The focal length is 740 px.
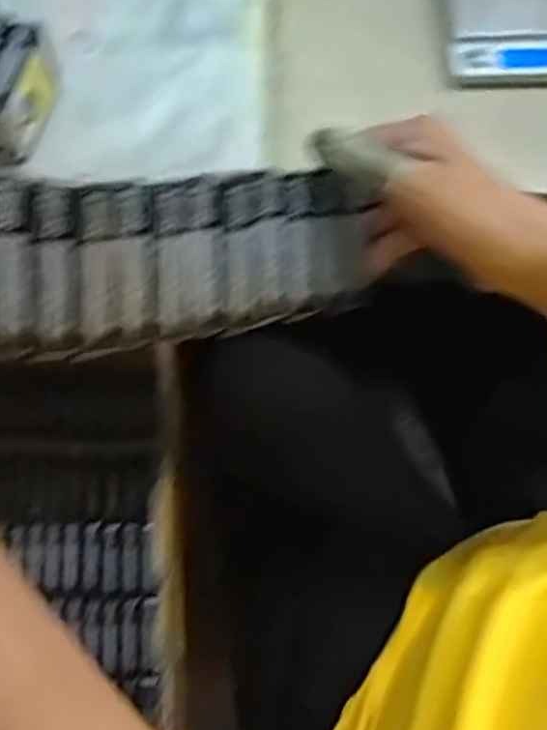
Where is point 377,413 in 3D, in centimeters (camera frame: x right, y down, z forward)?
(8.0, 3.7, 61.6)

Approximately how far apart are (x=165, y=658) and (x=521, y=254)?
268 mm

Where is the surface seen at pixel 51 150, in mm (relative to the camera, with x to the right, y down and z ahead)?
(-160, -155, 510)

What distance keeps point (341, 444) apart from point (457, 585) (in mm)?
169

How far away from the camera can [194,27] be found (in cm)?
52.9

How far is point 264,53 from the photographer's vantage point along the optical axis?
21.13 inches

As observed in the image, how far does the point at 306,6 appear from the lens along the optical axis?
1.825 ft

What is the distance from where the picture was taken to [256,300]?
0.353 m

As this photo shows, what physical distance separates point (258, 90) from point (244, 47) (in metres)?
0.034

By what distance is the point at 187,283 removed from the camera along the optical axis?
1.084ft

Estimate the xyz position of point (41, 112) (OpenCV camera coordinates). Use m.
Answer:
(-0.160, -0.174, 0.484)

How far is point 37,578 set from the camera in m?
0.732

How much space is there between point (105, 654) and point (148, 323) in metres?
0.510

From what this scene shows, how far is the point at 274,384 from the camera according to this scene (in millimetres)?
619

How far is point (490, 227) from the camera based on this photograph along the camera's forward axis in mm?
349

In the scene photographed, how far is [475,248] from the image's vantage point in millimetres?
356

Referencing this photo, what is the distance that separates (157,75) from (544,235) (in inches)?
12.32

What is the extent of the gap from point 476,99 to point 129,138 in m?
0.249
